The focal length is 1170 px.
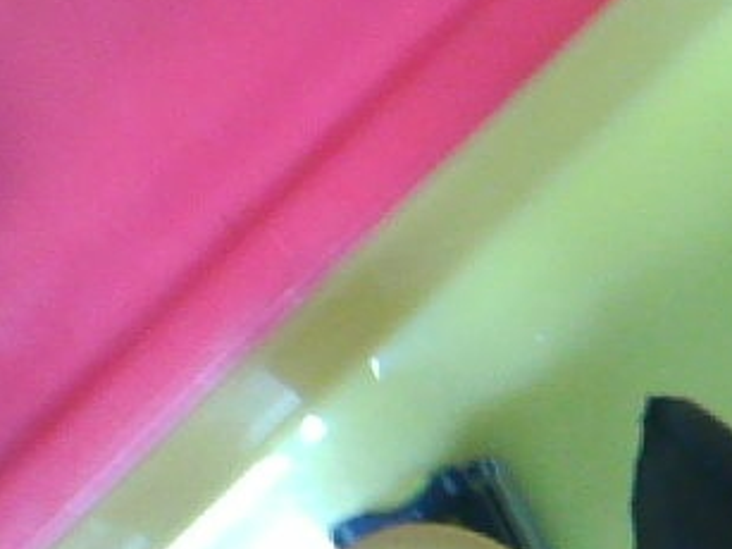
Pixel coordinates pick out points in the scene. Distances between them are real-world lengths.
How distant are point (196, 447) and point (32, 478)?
0.098 feet

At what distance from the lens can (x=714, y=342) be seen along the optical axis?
220mm

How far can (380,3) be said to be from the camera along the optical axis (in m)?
0.23

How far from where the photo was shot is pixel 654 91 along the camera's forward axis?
0.729 ft

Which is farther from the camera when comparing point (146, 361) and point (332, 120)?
point (332, 120)

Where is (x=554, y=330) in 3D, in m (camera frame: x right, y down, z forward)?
(0.035, 0.010, 0.224)

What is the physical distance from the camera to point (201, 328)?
0.21 m

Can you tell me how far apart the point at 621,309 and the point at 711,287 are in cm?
1.6

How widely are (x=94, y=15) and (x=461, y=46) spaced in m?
0.09

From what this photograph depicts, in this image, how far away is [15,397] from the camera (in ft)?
0.79

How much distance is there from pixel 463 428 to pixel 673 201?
58 mm

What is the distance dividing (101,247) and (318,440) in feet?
0.20

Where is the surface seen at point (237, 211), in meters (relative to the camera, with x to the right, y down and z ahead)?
(-0.026, -0.013, 0.234)

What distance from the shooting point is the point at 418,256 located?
0.711 ft

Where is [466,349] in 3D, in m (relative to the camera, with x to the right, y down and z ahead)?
(0.019, 0.014, 0.227)

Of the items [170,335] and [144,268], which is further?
[144,268]

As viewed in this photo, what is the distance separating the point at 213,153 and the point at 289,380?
0.05 meters

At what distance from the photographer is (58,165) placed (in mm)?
243

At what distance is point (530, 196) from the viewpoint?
0.23 m

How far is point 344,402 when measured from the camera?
229 mm

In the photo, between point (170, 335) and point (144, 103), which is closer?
point (170, 335)
